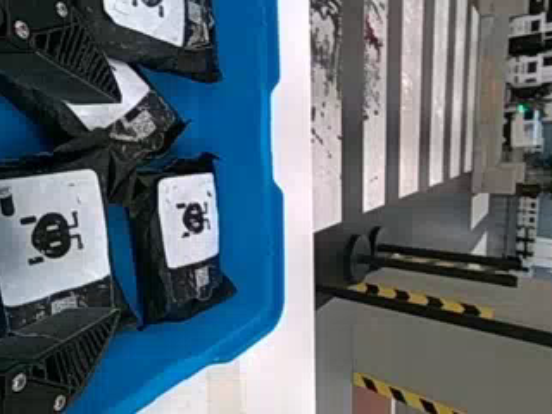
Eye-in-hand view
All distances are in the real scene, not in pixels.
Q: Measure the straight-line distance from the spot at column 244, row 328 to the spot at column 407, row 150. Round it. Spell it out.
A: three hundred twenty-seven centimetres
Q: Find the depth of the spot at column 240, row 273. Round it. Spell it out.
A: thirty-two centimetres
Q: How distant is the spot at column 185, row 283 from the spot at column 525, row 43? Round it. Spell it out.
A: nine hundred sixty-three centimetres
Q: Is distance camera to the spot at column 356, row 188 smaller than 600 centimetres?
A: yes
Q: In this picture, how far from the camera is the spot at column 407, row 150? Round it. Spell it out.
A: three hundred thirty centimetres
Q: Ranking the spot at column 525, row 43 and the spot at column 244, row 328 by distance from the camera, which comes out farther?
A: the spot at column 525, row 43
